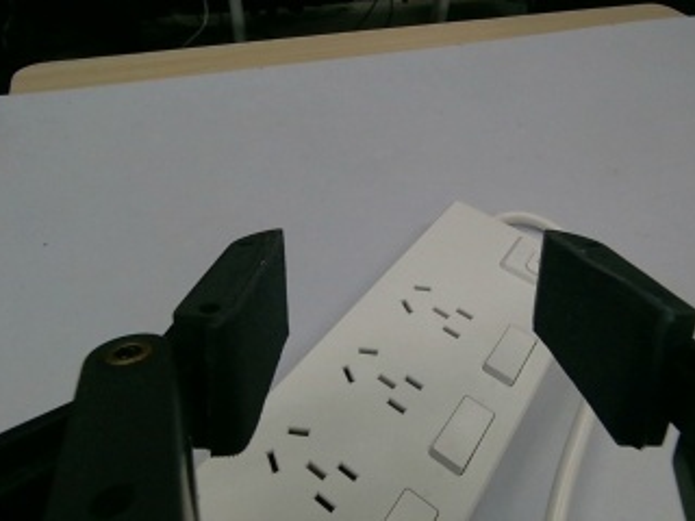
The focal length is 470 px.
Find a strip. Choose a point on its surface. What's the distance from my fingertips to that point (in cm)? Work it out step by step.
Where the fingertips would meet: pixel (424, 269), depth ≈ 11.2 cm
Strip: pixel (411, 400), depth ≈ 18.9 cm
Forward = object depth - fingertip depth = 18.9 - 11.2 = 7.7 cm
Right of the fingertips ≈ 0.2 cm
Down from the fingertips ≈ 5.4 cm
Distance = sqrt(forward^2 + right^2 + down^2) = sqrt(7.7^2 + 0.2^2 + 5.4^2) = 9.4 cm
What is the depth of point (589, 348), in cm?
8.8
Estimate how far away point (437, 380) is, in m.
0.195
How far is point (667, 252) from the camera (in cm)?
29.0
